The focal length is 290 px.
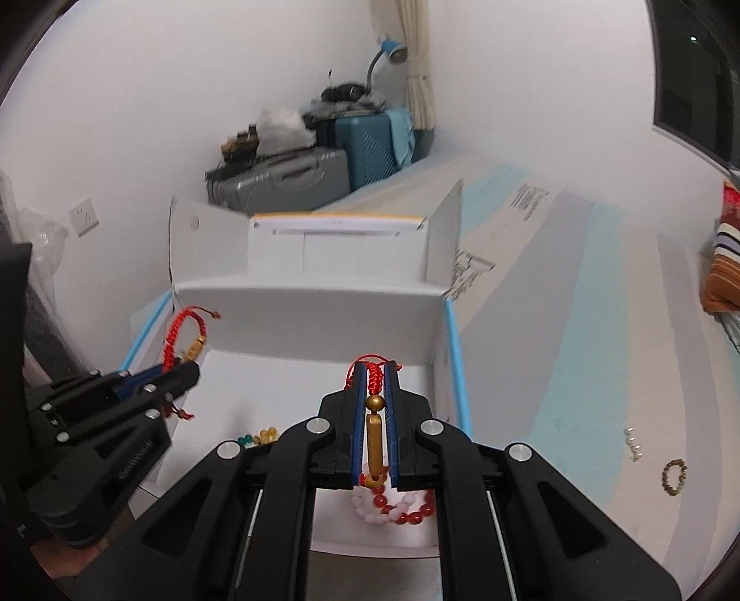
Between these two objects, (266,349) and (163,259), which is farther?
(163,259)

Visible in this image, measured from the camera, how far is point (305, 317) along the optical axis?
309 millimetres

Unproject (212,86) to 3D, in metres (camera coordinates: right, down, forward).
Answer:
(-0.543, -0.706, 0.612)

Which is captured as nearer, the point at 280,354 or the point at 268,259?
the point at 280,354

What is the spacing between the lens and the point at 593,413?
10.76 inches

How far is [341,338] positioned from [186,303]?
20.8 centimetres

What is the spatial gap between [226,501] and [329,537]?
236mm

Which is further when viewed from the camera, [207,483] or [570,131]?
[570,131]

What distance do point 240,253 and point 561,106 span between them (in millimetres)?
1185

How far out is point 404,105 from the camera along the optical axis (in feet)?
3.358

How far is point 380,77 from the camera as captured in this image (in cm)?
103.4

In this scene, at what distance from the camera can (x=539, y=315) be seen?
0.428m

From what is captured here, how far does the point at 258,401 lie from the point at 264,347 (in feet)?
0.237

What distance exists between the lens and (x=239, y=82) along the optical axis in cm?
67.3

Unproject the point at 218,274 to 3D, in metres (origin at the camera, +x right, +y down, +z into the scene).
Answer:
(-0.253, -0.042, 0.400)

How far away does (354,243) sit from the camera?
0.500 m

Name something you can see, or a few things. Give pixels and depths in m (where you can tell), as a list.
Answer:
- box lid (333,240): 0.500 m
- striped bed (577,347): 0.368 m
- brown bead bracelet (674,476)
- gold tube bead (374,439): 0.103 m

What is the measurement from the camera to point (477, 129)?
3.289 ft
